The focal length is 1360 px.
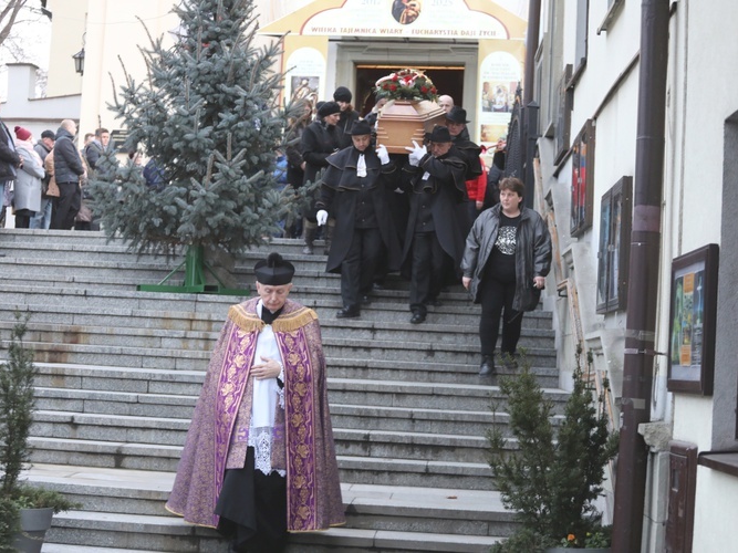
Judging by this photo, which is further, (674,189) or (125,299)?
(125,299)

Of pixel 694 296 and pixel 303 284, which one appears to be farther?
pixel 303 284

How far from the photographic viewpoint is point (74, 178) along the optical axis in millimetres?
17986

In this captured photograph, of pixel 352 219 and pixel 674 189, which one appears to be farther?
pixel 352 219

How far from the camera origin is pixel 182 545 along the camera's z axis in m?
9.15

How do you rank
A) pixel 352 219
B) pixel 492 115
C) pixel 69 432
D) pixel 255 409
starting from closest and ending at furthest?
pixel 255 409 → pixel 69 432 → pixel 352 219 → pixel 492 115

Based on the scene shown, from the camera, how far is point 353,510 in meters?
9.29

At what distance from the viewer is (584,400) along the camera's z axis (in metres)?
8.03

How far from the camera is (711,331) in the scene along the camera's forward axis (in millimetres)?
6684

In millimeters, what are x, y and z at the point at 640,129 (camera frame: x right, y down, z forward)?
(1603, -867, 8016)

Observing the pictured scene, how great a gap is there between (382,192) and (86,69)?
14197mm

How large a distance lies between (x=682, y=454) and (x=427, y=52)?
59.1ft

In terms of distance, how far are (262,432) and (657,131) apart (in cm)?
316

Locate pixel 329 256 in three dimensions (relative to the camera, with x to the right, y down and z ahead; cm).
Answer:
(-40, -20, 1349)

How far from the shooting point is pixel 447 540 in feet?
29.5

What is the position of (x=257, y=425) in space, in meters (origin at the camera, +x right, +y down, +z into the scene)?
(-0.73, 0.97, 8.83)

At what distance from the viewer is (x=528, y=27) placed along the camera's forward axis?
66.2 ft

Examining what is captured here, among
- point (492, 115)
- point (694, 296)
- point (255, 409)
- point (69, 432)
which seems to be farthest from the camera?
point (492, 115)

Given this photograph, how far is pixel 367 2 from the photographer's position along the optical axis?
22.1m

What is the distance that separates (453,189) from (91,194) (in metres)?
3.90

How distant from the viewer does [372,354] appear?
1234 cm

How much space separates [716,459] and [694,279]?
1064 mm

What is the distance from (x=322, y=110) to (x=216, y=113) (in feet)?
3.86
